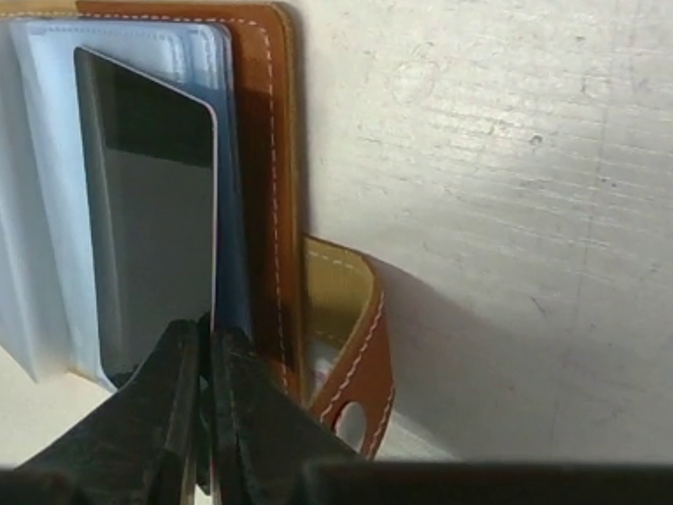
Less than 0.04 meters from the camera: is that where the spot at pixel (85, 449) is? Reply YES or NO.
NO
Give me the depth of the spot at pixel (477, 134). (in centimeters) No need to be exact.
approximately 12 centimeters
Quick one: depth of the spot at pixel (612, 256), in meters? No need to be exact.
approximately 0.11 meters
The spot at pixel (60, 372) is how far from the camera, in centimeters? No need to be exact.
approximately 20 centimeters
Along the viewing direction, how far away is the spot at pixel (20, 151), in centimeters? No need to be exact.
approximately 18 centimeters
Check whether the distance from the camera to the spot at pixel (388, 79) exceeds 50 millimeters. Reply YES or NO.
YES
